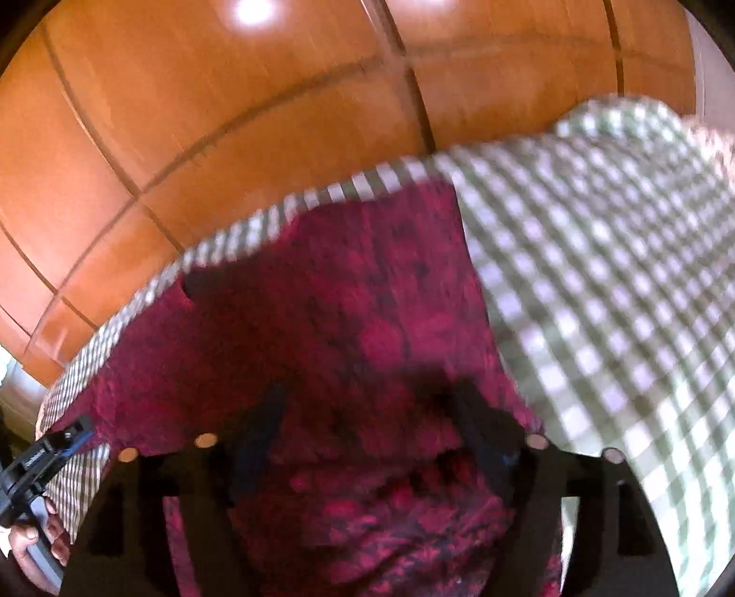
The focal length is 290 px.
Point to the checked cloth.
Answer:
[630, 301]

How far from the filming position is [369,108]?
1.025 feet

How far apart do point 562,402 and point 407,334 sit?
0.335ft

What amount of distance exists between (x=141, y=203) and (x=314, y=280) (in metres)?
0.346

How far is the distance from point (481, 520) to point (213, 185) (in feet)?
1.449

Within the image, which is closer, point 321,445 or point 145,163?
point 321,445

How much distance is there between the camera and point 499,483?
0.068 meters

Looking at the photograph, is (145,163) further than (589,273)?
Yes

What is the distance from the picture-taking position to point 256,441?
0.081 metres

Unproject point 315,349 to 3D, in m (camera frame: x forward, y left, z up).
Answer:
(0.180, 0.033, -0.032)

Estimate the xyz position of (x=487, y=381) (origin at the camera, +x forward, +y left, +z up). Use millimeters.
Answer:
(137, -61, -41)

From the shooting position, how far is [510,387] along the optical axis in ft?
0.433

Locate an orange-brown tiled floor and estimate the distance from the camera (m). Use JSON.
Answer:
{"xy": [178, 111], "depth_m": 0.254}

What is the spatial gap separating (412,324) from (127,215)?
45.1 cm

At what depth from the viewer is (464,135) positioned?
353mm

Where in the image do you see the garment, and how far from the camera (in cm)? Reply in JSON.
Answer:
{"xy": [369, 314], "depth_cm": 17.9}

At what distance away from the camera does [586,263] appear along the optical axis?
0.621 feet

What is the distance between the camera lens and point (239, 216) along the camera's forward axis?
0.388 metres

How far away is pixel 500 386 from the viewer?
0.437 ft

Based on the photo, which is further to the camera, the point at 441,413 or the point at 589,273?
the point at 589,273
